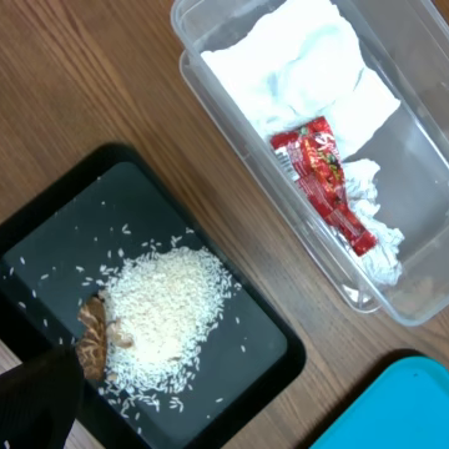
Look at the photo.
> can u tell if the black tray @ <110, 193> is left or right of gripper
left
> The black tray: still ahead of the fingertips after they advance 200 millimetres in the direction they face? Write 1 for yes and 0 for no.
1
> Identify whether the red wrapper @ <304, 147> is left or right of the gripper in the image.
right
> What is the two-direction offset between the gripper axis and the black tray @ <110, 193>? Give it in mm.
left: 159 / down: 69
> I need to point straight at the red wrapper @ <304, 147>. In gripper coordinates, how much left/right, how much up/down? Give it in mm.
right: 25 / down: 28
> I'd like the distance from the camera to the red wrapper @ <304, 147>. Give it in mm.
377
